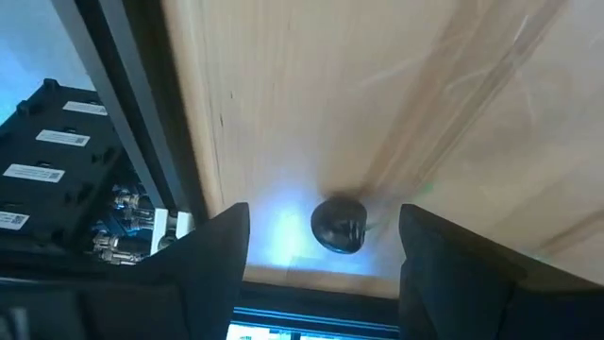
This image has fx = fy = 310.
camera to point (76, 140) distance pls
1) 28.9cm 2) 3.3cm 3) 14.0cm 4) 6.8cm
1
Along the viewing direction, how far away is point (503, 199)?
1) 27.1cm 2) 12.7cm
2
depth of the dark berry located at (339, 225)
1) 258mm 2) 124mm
2
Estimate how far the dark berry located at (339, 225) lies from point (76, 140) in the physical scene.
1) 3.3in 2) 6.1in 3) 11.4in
3
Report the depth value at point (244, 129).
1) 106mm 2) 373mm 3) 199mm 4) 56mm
1
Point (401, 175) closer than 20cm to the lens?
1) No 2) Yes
2
